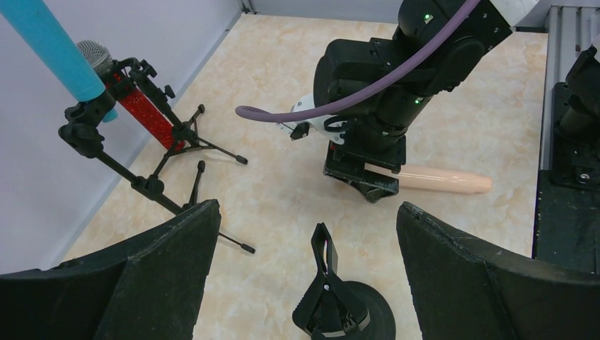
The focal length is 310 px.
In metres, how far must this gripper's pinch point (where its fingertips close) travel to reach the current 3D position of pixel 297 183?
0.375

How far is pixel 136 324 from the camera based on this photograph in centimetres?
7.8

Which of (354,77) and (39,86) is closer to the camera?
(354,77)

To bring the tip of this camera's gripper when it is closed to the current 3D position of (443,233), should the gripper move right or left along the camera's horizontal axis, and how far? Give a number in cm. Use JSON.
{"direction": "right", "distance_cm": 4.6}

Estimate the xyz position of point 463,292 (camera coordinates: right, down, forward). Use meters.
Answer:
(0.044, 0.034, 0.084)

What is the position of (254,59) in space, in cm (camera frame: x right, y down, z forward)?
(-11.9, -26.0, 72.0)

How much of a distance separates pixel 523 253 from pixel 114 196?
691mm

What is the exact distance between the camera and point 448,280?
0.306ft

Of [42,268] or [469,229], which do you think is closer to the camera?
[469,229]

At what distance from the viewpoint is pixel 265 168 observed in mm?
553

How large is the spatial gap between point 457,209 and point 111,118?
1.553 ft

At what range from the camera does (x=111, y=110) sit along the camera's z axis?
13.63 inches

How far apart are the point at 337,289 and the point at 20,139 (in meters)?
0.558

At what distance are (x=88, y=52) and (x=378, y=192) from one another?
470 mm

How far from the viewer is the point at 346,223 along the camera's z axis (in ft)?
1.545

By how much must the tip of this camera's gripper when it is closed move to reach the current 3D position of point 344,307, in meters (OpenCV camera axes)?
(0.027, 0.075, 0.059)

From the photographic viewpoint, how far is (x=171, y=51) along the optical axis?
0.694 metres

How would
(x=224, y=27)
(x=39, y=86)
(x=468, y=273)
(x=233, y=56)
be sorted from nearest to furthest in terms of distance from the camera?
(x=468, y=273) → (x=39, y=86) → (x=233, y=56) → (x=224, y=27)

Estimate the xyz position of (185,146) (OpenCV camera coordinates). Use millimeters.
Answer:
(-241, -46, 613)

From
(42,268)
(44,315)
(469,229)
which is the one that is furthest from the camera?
(42,268)

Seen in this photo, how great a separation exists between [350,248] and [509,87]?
403 mm

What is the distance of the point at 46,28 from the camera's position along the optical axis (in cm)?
27.4

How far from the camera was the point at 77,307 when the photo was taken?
0.058 m

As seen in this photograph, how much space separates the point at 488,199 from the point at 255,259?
36.0cm

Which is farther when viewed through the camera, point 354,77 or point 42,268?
point 42,268

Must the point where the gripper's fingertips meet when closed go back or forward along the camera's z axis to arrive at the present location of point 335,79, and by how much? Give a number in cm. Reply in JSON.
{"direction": "forward", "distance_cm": 12.6}

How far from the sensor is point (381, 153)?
0.377 m
